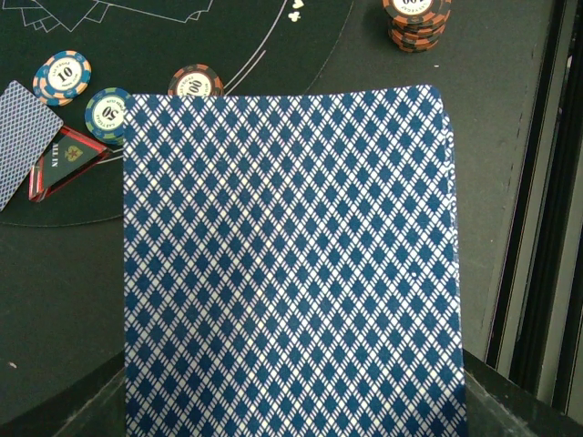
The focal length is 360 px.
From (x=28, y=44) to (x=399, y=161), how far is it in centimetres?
35.7

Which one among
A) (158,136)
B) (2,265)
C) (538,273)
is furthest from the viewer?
(2,265)

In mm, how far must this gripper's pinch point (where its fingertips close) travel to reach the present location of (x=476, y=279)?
185

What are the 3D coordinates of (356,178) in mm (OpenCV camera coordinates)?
(13, -8, 70)

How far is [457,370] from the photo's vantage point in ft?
0.226

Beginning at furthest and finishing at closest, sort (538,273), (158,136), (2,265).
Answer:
(2,265) → (538,273) → (158,136)

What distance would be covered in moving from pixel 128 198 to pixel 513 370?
0.846ft

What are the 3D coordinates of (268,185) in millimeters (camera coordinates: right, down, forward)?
(-5, -7, 69)

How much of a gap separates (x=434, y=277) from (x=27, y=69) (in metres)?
0.358

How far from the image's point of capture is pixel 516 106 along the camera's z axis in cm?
25.1

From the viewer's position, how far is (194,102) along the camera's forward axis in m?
0.069

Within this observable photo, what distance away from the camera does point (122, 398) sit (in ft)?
0.221

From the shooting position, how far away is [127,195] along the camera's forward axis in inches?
2.68

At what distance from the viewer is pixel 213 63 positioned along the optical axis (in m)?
0.276

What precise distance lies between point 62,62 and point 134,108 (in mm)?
283

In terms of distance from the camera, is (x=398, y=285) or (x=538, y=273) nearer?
(x=398, y=285)

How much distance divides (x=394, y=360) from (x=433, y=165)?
1.51 inches

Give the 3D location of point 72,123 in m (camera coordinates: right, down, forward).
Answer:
(-0.173, -0.077, 0.279)

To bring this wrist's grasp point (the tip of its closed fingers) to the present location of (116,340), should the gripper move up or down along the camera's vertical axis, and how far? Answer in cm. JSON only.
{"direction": "down", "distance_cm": 5.2}

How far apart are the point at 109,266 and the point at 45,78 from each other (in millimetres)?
161

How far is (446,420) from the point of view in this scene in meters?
0.068

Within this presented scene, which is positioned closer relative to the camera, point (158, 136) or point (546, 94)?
point (158, 136)

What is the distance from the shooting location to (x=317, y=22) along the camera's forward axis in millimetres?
273

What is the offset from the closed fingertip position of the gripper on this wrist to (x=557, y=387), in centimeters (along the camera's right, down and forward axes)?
(16.6, 7.1, 12.6)

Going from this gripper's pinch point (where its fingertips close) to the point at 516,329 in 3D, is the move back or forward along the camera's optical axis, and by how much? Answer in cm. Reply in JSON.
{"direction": "forward", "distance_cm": 13.6}

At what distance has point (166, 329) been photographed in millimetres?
67

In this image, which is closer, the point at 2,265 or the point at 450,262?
the point at 450,262
